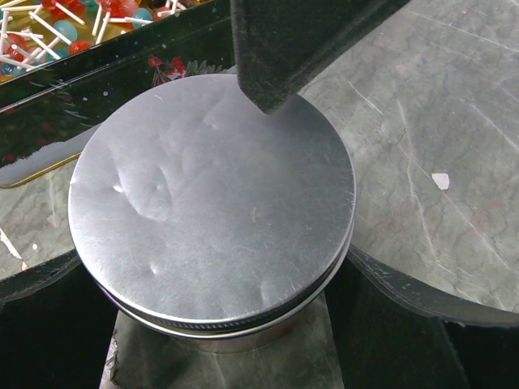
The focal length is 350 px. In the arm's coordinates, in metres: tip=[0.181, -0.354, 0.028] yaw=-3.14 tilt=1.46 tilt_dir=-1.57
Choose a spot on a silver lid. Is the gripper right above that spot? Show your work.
Silver lid: at (213, 188)
Going straight down, the gripper lands at: (225, 237)
Error right in the picture: about 0.001 m
Error up in the picture: about -0.012 m (measured in the arm's xy plane; from this camera angle, the point appears above the landing spot)
Picture right, in the arm's axes = (cos(yaw), sin(yaw)) = (cos(-3.14), sin(-3.14)) = (-1.000, -0.002)
Picture up, in the arm's axes = (-sin(yaw), cos(yaw)) = (0.002, -1.000)
Move = error right * picture right + error up * picture up = 0.001 * (-1.000, -0.002) + (-0.012) * (0.002, -1.000) = (-0.001, 0.012) m
Goal = tip + move = (0.181, -0.354) + (-0.001, 0.012) = (0.180, -0.342) m
Length of the move = sqrt((-0.001)^2 + 0.012^2) = 0.012 m
Lined up (within 0.02 m)? 0.012 < 0.02, so yes
